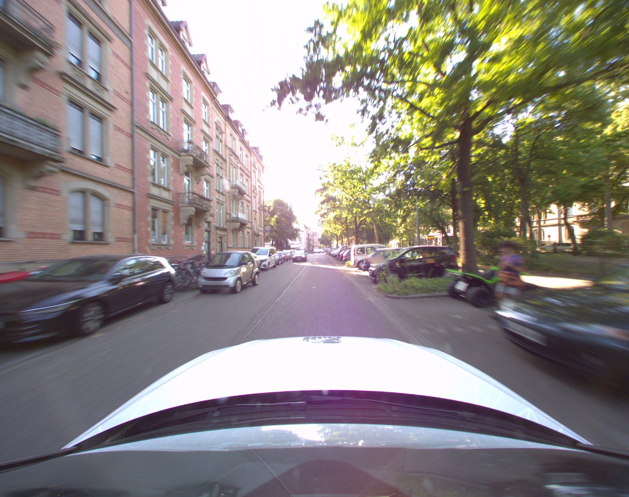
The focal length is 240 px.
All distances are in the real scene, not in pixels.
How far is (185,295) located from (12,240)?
553 centimetres

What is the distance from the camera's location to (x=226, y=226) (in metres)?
25.1

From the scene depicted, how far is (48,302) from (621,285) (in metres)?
8.50

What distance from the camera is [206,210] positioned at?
738 inches

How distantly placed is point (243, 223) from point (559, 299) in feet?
89.3

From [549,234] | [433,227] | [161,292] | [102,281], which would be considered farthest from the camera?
[549,234]

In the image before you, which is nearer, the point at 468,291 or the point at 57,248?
the point at 468,291

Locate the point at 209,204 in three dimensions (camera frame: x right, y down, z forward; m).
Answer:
(-9.93, -3.84, 21.32)

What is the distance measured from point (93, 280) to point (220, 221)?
19.8 metres

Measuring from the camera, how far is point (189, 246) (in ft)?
59.0

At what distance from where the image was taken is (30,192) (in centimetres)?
819

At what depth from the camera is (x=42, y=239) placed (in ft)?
27.8

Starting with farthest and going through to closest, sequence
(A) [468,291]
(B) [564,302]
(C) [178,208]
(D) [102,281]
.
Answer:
1. (C) [178,208]
2. (A) [468,291]
3. (D) [102,281]
4. (B) [564,302]

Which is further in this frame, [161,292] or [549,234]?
[549,234]

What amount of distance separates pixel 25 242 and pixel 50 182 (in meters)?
2.35

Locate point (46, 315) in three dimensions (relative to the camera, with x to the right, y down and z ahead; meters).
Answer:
(-4.51, 1.11, 3.90)

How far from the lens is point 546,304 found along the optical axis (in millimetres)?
2822

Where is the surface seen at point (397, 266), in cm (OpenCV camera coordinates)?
(318, 76, 952)

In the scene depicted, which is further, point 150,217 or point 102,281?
point 150,217

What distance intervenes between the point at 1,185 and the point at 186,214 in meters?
9.29

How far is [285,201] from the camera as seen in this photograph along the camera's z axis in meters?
64.0

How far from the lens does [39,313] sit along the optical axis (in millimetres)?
3896

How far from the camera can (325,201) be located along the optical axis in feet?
95.8
